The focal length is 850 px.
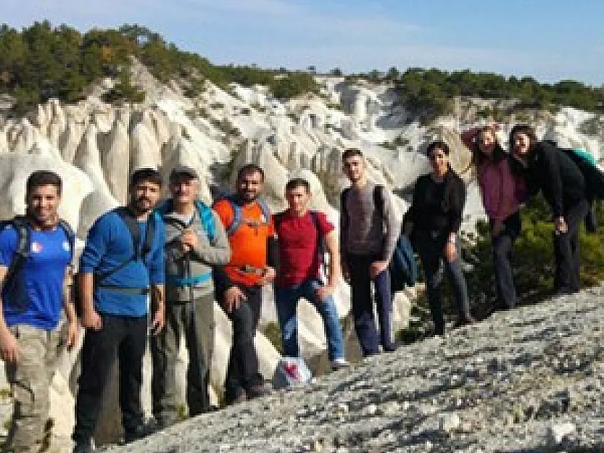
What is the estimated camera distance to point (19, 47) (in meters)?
47.4

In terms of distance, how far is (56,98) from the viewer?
44.7 meters

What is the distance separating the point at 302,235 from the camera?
7825 mm

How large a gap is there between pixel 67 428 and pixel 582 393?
7281 mm

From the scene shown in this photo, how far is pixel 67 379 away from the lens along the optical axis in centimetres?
1233

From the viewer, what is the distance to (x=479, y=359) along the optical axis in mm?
5991

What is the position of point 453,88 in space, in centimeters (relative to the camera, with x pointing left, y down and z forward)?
(-1015, -923, 5702)

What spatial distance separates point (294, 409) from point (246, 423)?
389 mm

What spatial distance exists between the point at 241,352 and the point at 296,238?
117 centimetres

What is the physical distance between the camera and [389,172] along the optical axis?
4147 centimetres

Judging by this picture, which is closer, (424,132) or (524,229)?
(524,229)

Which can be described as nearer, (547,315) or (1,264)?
(1,264)

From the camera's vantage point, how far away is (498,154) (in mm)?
8364

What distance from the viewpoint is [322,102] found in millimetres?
59557

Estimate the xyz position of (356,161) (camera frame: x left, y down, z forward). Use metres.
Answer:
(-0.49, -0.59, 7.71)

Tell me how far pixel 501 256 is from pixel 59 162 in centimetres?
1847

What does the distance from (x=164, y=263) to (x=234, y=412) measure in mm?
1323

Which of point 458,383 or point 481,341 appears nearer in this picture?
point 458,383

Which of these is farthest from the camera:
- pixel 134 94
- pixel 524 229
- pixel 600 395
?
pixel 134 94

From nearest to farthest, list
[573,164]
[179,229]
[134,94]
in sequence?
1. [179,229]
2. [573,164]
3. [134,94]

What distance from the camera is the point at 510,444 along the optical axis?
3.53m

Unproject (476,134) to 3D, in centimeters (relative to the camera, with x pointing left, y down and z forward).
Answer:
(-174, -92, 849)

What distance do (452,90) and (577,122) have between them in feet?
28.2
